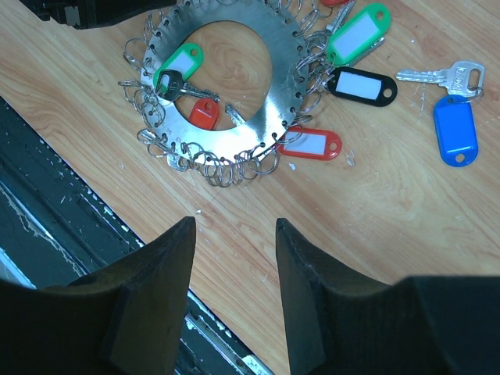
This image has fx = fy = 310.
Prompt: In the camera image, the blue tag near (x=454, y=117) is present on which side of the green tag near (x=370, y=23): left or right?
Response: Right.

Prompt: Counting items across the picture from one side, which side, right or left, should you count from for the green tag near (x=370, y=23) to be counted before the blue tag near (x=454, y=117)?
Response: Left.

